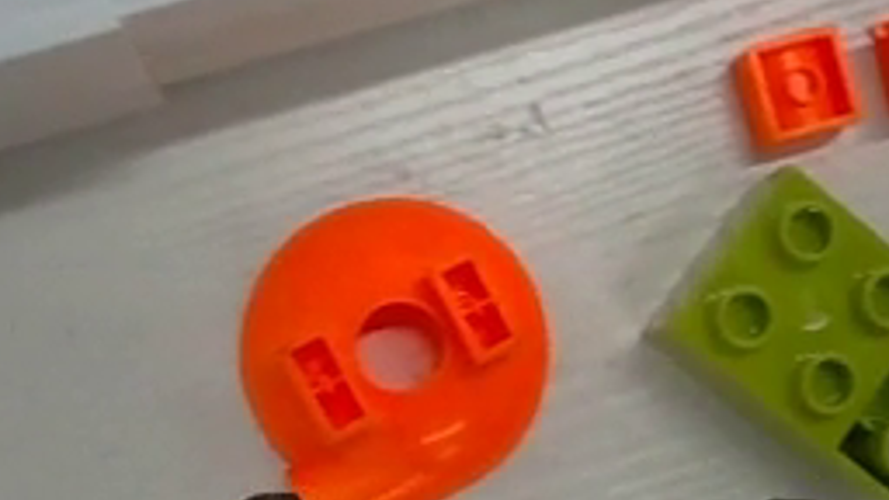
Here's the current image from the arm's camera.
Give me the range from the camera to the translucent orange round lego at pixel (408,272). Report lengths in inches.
8.0 in.

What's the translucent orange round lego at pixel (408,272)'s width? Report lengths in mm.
46 mm.

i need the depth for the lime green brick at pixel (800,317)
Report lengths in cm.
20.3 cm.

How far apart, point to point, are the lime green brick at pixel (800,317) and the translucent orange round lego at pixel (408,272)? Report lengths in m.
0.059 m.

